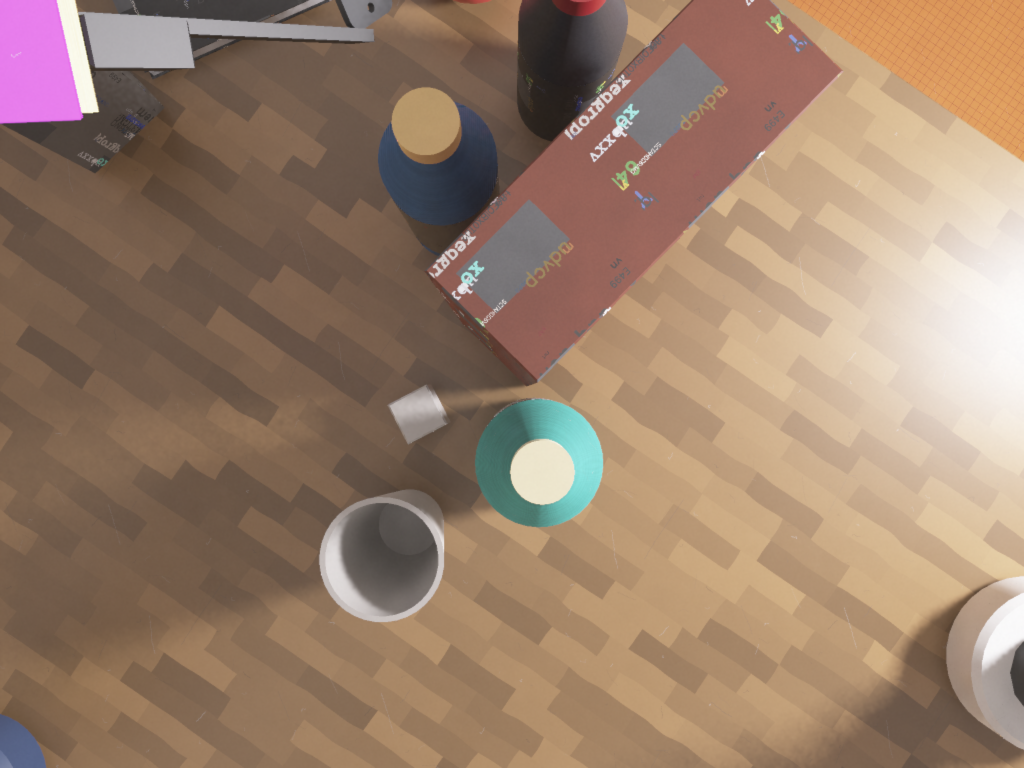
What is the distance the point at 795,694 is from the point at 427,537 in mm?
266

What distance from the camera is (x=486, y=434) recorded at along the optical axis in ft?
1.305

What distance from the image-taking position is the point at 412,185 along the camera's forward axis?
0.367m

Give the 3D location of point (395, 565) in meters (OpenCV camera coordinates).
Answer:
(-0.073, 0.115, 0.477)

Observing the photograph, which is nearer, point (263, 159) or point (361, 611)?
point (361, 611)

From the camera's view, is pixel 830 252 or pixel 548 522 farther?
pixel 830 252

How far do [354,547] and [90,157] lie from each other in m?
0.306

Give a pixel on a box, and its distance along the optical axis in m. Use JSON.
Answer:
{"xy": [628, 178], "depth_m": 0.287}

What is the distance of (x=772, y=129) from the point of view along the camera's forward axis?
11.32 inches

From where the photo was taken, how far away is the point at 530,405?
0.397 metres

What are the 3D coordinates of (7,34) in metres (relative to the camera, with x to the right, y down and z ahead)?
(-0.142, -0.098, 0.212)

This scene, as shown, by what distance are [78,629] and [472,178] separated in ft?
1.313

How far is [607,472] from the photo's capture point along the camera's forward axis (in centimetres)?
50.5

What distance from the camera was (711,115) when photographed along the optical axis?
0.944 ft

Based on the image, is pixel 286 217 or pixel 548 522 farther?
pixel 286 217

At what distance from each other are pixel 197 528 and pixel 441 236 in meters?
0.258

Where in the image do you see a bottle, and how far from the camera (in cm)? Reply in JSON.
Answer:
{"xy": [538, 462], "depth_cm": 35.5}

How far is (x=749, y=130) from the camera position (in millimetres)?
288

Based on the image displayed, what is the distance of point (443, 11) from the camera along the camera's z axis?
0.508 metres
